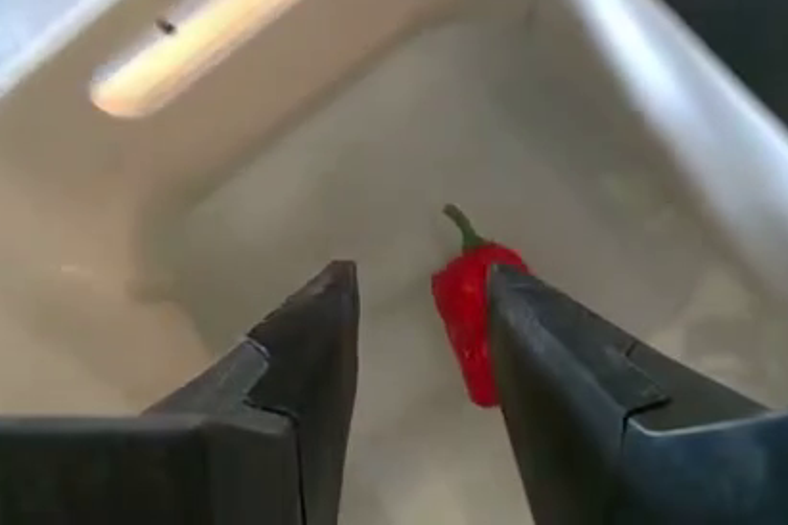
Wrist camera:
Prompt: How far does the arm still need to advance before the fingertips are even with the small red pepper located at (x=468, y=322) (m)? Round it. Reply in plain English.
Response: 0.03 m or so.

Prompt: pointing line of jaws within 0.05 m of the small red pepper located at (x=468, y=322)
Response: Yes

